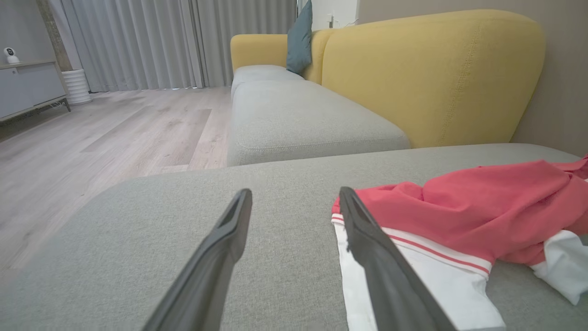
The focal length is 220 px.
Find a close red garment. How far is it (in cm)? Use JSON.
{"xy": [487, 210], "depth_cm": 21.2}
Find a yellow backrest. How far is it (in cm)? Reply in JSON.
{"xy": [439, 70], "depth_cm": 62.2}
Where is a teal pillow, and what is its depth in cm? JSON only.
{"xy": [299, 59], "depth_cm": 176.1}
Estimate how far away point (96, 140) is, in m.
1.53
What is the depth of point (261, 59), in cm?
256.7
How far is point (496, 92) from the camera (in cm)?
59.1
